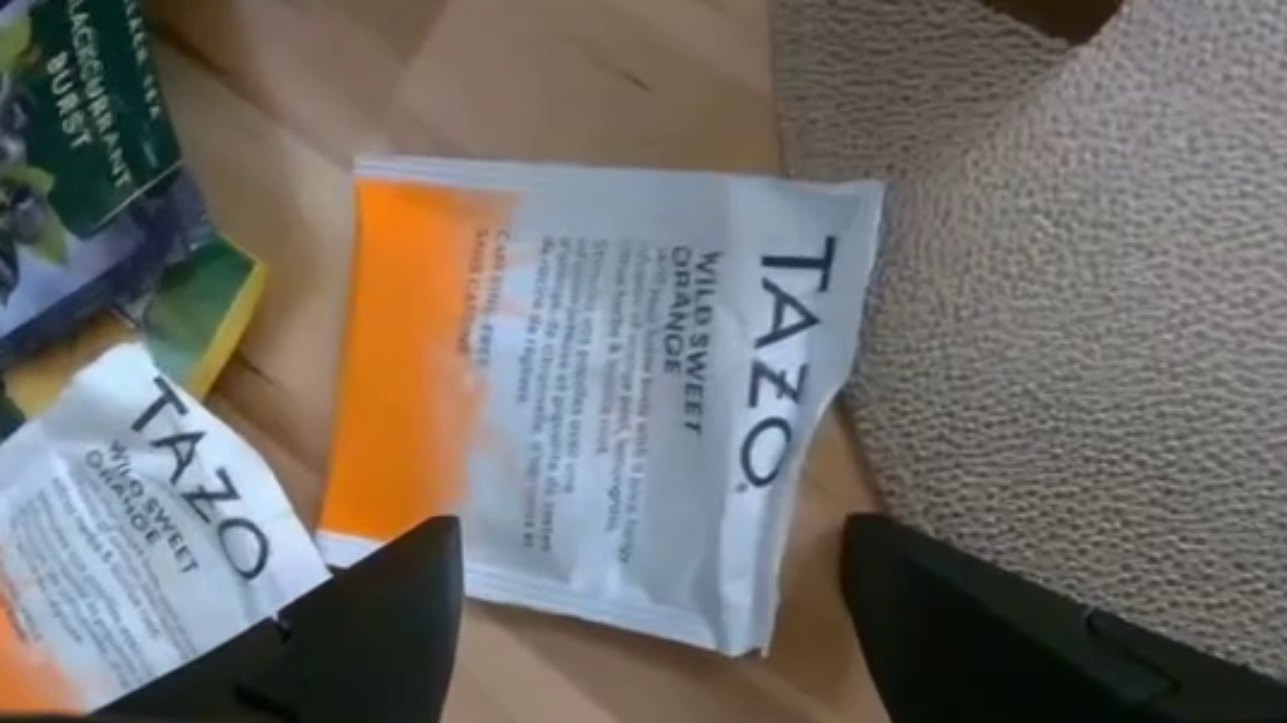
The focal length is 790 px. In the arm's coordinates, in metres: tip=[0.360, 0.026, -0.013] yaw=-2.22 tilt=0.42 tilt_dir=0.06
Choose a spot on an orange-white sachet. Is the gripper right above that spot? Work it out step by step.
Orange-white sachet: pixel (579, 392)
Spot straight below the gripper: (670, 546)
Offset right in the picture ≈ -0.011 m
Offset up in the picture ≈ 0.022 m
Picture right, in the arm's axes = (cos(yaw), sin(yaw)) = (cos(-2.22), sin(-2.22)) = (-0.605, -0.797)
Picture up, in the arm's axes = (-sin(yaw), cos(yaw)) = (0.797, -0.605)
Move = offset right × picture right + offset up × picture up = -0.011 × (-0.605, -0.797) + 0.022 × (0.797, -0.605) = (0.024, -0.005) m
Goal = tip + move = (0.360, 0.026) + (0.024, -0.005) = (0.384, 0.021) m
Distance to move = √(0.024² + (-0.005)²) = 0.025 m
Lined up (within 0.02 m)? 0.025 ≥ 0.02, so no
